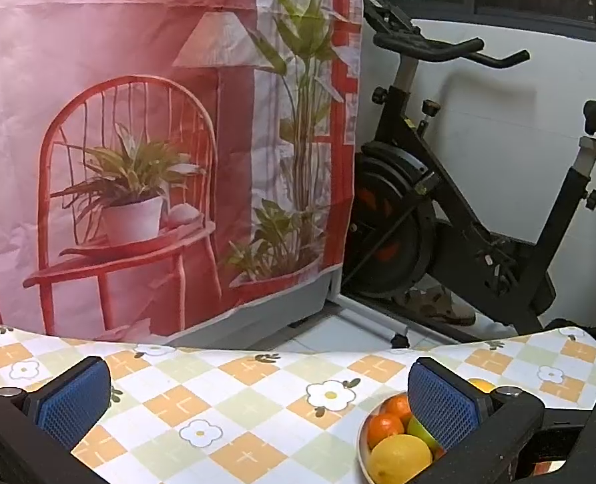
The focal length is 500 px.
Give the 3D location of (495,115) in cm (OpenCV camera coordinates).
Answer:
(64.6, -40.6, 150.1)

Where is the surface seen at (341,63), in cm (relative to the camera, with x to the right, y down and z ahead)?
(12.4, -48.6, 130.9)

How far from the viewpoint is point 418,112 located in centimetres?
143.9

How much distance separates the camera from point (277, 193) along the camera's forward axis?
1.27m

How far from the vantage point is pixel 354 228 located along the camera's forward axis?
1.62 metres

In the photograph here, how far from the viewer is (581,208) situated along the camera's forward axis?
1395 millimetres

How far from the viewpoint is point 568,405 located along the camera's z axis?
53.0 cm

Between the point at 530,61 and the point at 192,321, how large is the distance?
125.5cm

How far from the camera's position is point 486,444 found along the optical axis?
0.253 ft

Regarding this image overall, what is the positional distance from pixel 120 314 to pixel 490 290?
101.0 cm

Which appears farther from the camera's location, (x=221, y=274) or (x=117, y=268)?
(x=221, y=274)

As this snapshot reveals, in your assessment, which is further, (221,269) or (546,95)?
(546,95)

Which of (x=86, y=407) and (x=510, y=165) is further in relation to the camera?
(x=510, y=165)

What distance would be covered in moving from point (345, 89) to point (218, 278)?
62.8cm

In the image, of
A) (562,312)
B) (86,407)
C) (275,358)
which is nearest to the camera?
(86,407)

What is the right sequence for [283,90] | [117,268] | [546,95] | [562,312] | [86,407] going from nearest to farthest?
[86,407] → [117,268] → [283,90] → [546,95] → [562,312]

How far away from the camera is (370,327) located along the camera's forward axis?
161.5 cm

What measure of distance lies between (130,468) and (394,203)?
1203mm

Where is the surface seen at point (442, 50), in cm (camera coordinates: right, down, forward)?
(34.8, -45.0, 108.9)

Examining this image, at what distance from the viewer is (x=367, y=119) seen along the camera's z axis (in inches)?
60.69

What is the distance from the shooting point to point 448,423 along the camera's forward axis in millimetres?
111

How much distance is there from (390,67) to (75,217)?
1.06 m

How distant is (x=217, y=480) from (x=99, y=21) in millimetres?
771
